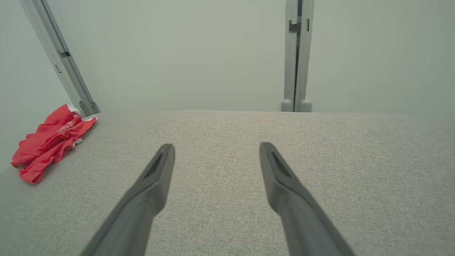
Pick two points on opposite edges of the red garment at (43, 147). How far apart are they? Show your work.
True size ≈ 18.1 cm
Edges: (19, 171), (78, 114)
Apparent size = √((78 − 19)² + (171 − 114)²) = 82 px
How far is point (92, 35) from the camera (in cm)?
90.4
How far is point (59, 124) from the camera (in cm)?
50.1
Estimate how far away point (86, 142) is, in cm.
48.0
